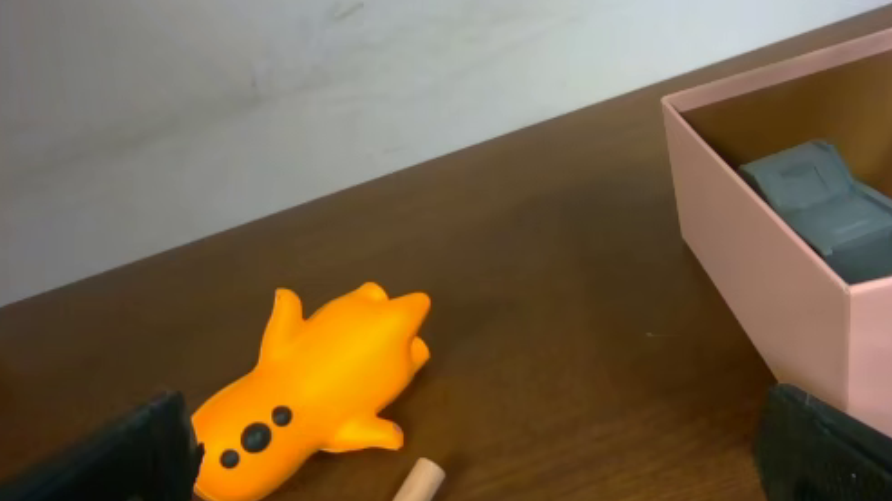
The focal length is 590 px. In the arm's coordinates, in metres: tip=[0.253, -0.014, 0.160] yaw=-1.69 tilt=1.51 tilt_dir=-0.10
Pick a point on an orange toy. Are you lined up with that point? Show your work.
Orange toy: pixel (341, 360)
Going straight down, the gripper lands: below the picture
Error right in the picture ~ -0.112 m
Error up in the picture ~ 0.164 m
Picture right, in the arm's axes = (cos(yaw), sin(yaw)) = (cos(-1.69), sin(-1.69)) = (-0.119, -0.993)
Picture up, in the arm's axes = (-sin(yaw), cos(yaw)) = (0.993, -0.119)
Move = error right * picture right + error up * picture up = -0.112 * (-0.119, -0.993) + 0.164 * (0.993, -0.119) = (0.176, 0.092) m
Target = tip + move = (0.253, -0.014) + (0.176, 0.092) = (0.429, 0.078) m
Length of the move = sqrt(0.176**2 + 0.092**2) = 0.199 m
Lined up (within 0.02 m)? 0.199 >= 0.02, so no
